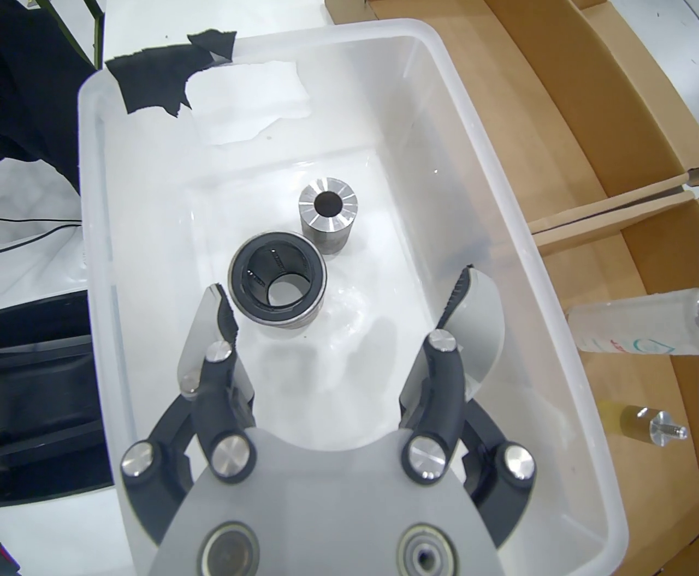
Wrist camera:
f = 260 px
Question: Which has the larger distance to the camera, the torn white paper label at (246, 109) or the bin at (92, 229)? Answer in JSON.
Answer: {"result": "torn white paper label"}

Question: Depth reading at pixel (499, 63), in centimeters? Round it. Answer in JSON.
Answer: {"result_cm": 27}

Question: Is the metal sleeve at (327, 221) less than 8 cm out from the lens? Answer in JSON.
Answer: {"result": false}

